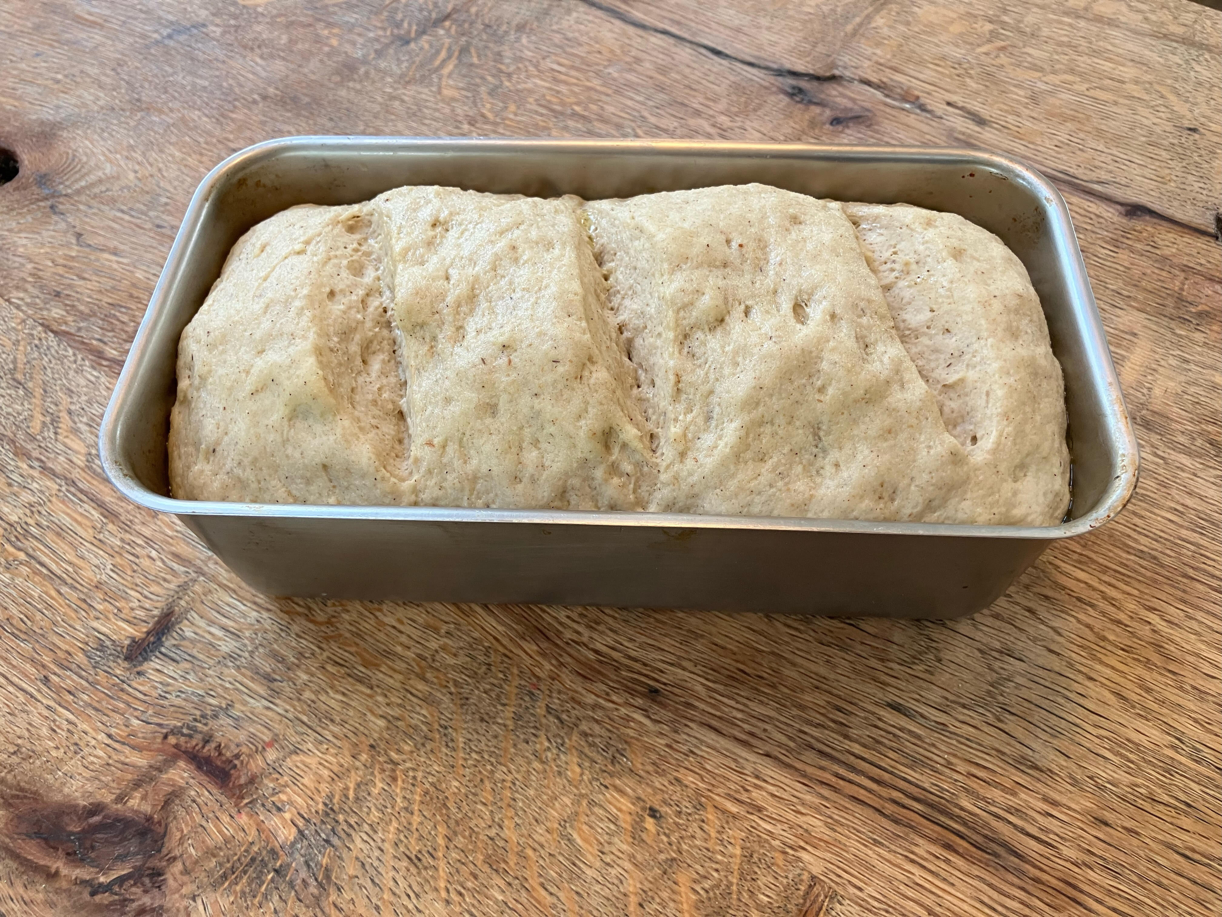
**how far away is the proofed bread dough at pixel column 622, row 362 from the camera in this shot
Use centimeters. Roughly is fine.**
about 31 cm

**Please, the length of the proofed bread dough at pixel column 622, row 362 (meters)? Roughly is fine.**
about 0.25 m

